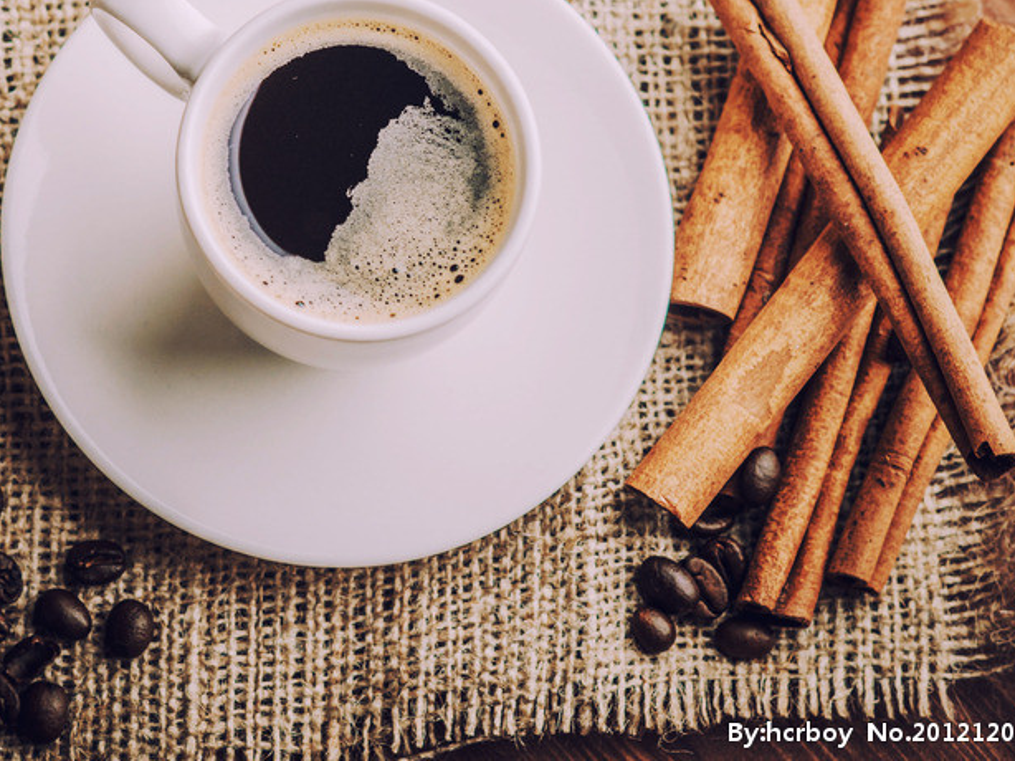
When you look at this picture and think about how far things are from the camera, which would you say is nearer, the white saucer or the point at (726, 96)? white saucer
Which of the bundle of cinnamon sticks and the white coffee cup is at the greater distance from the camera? bundle of cinnamon sticks
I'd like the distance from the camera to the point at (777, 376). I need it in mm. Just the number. 277
